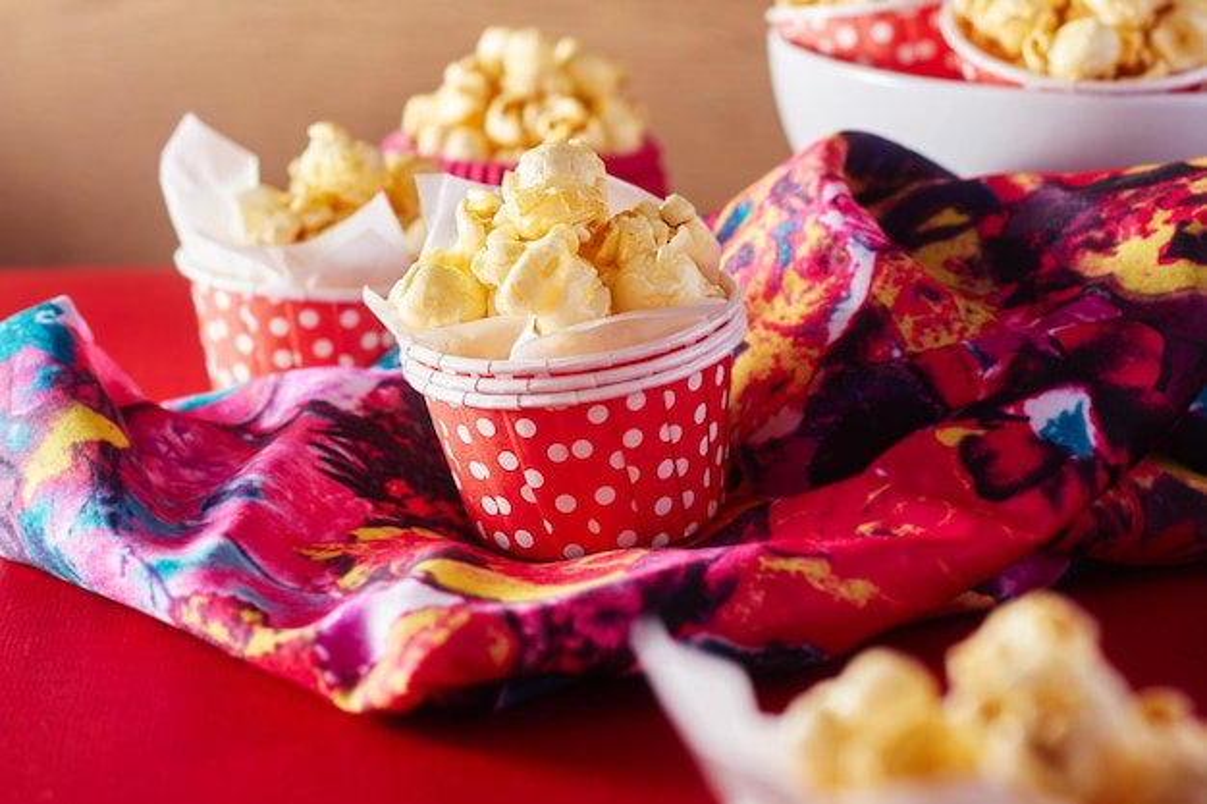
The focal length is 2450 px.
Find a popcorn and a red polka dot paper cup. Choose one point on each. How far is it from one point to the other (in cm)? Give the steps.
Popcorn: pixel (558, 253), depth: about 47.0 cm
Red polka dot paper cup: pixel (589, 450), depth: about 48.8 cm
Difference across the image: about 3.9 cm
Depth difference = 48.8 - 47.0 = 1.8 cm
Total distance = sqrt(difference across the image^2 + depth difference^2) = sqrt(3.9^2 + 1.8^2) = 4.3 cm
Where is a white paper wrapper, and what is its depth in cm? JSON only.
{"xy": [523, 328], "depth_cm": 48.0}
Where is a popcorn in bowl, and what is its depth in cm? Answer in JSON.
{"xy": [573, 357], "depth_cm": 47.5}
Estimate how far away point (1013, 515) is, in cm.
47.1
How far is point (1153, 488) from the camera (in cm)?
48.6
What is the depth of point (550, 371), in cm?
47.5
